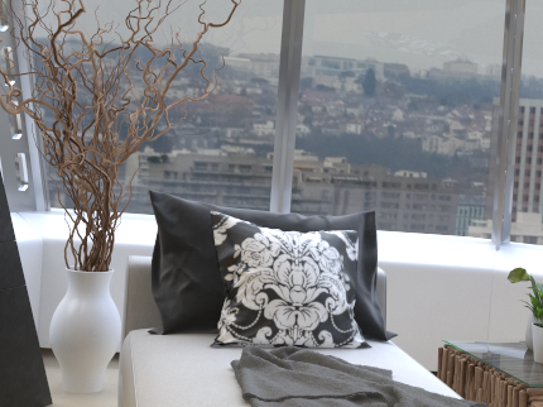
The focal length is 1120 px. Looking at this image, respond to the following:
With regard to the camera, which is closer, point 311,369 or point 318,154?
point 311,369

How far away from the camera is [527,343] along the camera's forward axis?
4.82 meters

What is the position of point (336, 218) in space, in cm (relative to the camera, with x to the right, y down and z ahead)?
(29, 6, 499)

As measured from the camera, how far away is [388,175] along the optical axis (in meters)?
6.41

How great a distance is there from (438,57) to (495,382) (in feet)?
7.57

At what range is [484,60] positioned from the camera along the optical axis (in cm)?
614

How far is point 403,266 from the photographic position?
6011mm

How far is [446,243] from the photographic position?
628 centimetres

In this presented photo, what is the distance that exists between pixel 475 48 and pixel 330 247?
202 cm

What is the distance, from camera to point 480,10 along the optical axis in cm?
604

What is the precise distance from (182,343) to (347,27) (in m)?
2.39

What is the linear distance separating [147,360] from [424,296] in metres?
2.23

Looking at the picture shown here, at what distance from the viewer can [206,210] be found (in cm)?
483

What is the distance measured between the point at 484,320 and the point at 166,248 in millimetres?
2050

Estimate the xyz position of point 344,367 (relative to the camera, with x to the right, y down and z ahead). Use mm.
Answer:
(249, 560, 3848)

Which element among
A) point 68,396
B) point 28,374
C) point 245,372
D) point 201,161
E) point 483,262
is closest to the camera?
point 245,372

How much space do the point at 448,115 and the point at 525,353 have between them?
190cm

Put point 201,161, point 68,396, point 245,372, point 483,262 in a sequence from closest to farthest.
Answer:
point 245,372, point 68,396, point 483,262, point 201,161

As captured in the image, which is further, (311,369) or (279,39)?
(279,39)

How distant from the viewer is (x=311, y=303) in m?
4.43

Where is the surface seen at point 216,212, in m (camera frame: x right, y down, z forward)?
(-0.22, 0.04, 4.65)

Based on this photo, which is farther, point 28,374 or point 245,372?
point 28,374

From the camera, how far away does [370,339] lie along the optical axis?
15.5 ft
